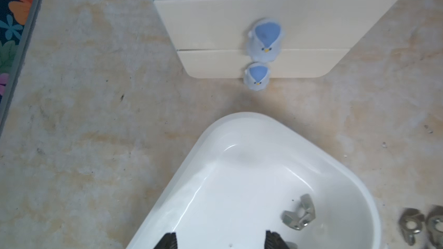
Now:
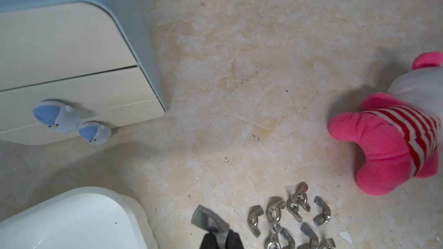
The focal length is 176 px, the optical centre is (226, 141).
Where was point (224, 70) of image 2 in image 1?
[400, 39]
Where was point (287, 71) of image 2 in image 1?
out of view
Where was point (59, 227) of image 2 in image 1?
[204, 161]
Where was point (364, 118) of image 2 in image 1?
out of view
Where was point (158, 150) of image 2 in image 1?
[305, 113]
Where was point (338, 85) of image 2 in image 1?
out of view
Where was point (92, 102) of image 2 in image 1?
[297, 35]
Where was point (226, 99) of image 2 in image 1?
[396, 74]
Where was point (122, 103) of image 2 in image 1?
[318, 45]
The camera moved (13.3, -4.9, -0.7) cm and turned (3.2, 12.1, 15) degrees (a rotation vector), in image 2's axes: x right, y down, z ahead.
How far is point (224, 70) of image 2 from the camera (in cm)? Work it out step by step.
Match in image 1: (400, 39)
Lens distortion: small, but non-square pixels can throw off triangulation
Depth ≈ 27.1 cm
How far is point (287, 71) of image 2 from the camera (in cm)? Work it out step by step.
Match in image 1: out of view, so can't triangulate
Depth ≈ 28.1 cm
